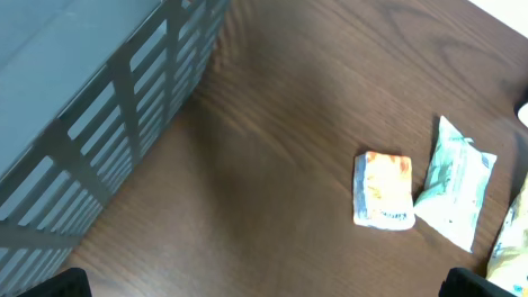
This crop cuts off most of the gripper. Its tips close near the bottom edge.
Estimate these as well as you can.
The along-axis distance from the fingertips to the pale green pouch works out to 23.7 cm.
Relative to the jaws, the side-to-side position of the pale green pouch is 18.6 cm right.
